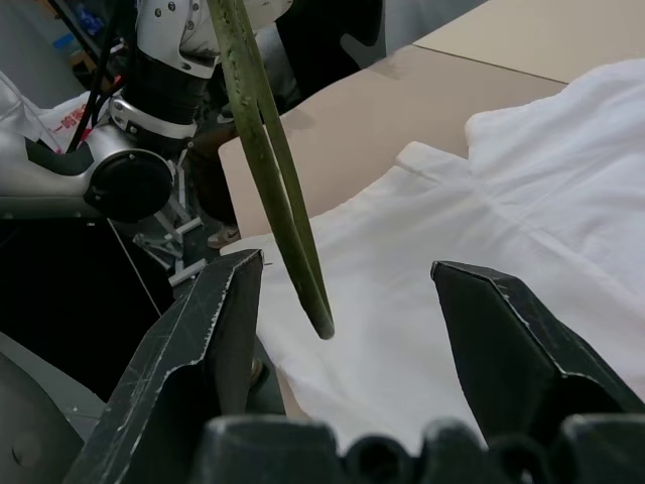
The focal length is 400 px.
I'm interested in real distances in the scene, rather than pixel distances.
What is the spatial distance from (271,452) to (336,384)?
0.727 ft

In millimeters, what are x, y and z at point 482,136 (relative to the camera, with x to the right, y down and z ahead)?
(157, -99, 377)

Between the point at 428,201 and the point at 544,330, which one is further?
the point at 428,201

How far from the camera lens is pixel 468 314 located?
0.09 meters

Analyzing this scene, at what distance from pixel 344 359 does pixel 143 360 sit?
22.7cm

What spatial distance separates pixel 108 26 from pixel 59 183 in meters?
0.13

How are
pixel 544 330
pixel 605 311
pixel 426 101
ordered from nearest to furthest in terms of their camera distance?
1. pixel 544 330
2. pixel 605 311
3. pixel 426 101

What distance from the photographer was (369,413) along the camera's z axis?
23.8 cm

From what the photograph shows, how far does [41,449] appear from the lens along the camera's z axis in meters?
0.22

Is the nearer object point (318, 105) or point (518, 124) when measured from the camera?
point (518, 124)

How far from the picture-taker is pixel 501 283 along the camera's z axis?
0.07 metres

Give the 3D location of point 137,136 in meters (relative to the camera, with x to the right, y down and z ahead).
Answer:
(-0.139, -0.081, 0.308)

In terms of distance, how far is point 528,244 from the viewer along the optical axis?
0.28 meters

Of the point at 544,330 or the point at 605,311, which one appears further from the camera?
the point at 605,311

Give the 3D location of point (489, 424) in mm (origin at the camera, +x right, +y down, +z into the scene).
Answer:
(33, 35, 75)

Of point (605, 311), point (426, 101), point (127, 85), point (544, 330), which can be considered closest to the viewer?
point (544, 330)

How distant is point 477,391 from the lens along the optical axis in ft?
0.26

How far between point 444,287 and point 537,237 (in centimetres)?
21.7

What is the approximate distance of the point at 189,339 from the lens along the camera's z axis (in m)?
0.06

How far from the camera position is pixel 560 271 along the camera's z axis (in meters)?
0.25

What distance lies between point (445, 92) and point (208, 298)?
521 mm

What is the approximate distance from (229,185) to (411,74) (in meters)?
0.32

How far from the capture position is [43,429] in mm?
231
